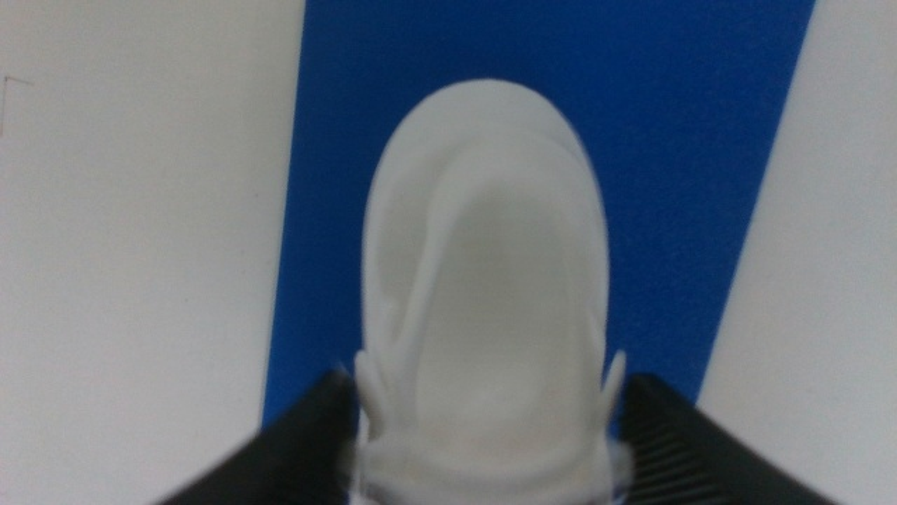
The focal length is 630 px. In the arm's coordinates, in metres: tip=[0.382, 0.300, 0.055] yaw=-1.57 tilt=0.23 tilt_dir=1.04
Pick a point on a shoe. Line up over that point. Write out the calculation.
Shoe: at (484, 267)
Going straight down, the gripper lands at: (496, 380)
Error right in the picture ≈ -0.004 m
Error up in the picture ≈ 0.022 m
Picture right, in the arm's axes = (cos(yaw), sin(yaw)) = (cos(-1.57), sin(-1.57)) = (0.001, -1.000)
Picture up, in the arm's axes = (-sin(yaw), cos(yaw)) = (1.000, 0.001)
Move = error right · picture right + error up · picture up = -0.004 · (0.001, -1.000) + 0.022 · (1.000, 0.001) = (0.022, 0.004) m
Goal = tip + move = (0.382, 0.300) + (0.022, 0.004) = (0.404, 0.304) m
Length of the move = √(0.022² + 0.004²) = 0.022 m
Lined up to begin with (within 0.02 m)? 0.022 ≥ 0.02, so no
